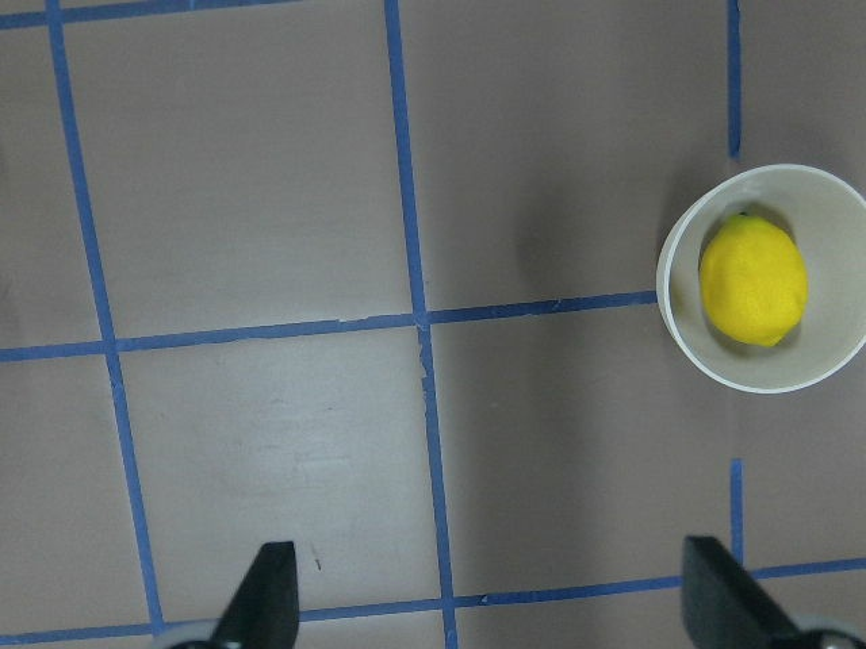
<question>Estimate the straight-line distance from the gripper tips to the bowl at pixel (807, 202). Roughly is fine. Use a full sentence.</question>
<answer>The distance separating the bowl at pixel (807, 202) from the fingertips is 15 inches.</answer>
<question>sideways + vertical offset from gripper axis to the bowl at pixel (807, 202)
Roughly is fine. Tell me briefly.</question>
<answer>You'd move 9 inches to the right and 4 inches up.</answer>
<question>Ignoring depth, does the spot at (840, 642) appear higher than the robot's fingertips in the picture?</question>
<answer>No.</answer>
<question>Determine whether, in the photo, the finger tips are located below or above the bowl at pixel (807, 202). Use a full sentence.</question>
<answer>In the photo, the finger tips are below the bowl at pixel (807, 202).</answer>
